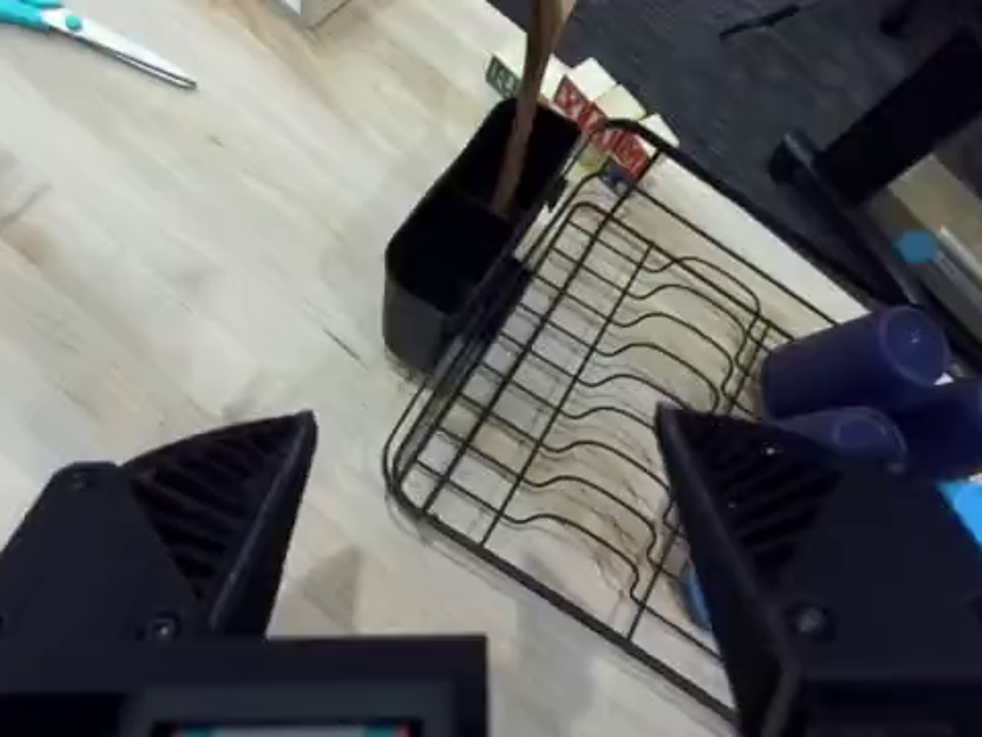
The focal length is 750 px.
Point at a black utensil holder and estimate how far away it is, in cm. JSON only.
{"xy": [451, 273], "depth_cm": 51.4}
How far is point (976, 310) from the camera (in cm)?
173.5
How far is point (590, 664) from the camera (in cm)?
47.2
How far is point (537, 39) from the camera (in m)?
0.410
